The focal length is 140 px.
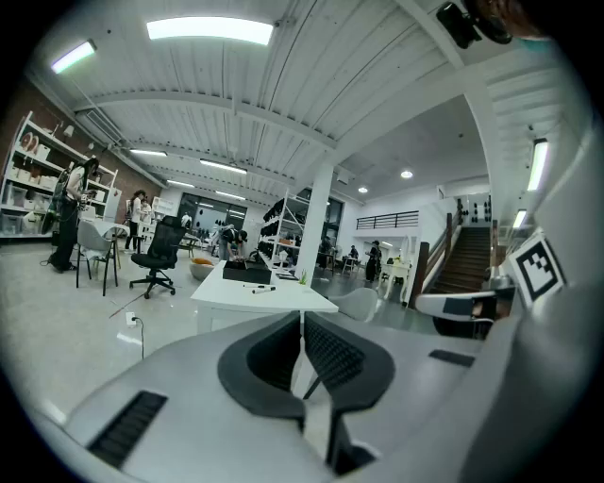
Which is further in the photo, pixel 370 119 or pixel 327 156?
pixel 327 156

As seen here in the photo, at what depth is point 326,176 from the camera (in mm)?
2502

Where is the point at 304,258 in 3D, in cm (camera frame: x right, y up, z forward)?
(4.2, -27.4, 242.6)

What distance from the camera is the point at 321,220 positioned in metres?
2.49

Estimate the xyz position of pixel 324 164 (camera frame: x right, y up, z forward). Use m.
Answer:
(0.424, 1.478, 2.503)

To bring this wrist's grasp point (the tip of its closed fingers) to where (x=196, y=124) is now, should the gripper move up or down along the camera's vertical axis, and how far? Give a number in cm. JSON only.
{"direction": "up", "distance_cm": 241.4}

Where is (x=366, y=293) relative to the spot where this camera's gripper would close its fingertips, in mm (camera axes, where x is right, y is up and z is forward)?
(534, -382, 987)

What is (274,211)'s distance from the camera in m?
3.20

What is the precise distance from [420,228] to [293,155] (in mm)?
3156

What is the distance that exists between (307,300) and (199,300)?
0.47m

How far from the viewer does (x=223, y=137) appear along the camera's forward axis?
7.967 ft

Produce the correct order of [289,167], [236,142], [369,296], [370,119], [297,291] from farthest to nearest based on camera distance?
[289,167], [236,142], [370,119], [369,296], [297,291]

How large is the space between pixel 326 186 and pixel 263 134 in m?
1.59

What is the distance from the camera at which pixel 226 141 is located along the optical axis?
8.487 ft

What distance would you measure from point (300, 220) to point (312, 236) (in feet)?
1.92

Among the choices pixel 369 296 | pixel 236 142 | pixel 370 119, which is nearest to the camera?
pixel 369 296

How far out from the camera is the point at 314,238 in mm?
2451

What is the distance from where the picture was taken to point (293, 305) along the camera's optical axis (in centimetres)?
58.5

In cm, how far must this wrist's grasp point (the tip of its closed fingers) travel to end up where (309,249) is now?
232.1

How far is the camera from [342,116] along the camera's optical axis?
1645 millimetres

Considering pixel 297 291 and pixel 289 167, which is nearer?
pixel 297 291

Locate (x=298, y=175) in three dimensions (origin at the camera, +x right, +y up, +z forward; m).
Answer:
(-0.089, 1.861, 3.787)

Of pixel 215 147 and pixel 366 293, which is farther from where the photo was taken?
pixel 215 147

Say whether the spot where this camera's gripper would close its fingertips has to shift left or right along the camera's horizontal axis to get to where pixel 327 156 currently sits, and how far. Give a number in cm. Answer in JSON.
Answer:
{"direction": "right", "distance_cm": 46.8}

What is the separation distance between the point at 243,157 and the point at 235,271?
3589mm

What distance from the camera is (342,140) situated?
205.1cm

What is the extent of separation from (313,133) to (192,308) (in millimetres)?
3144
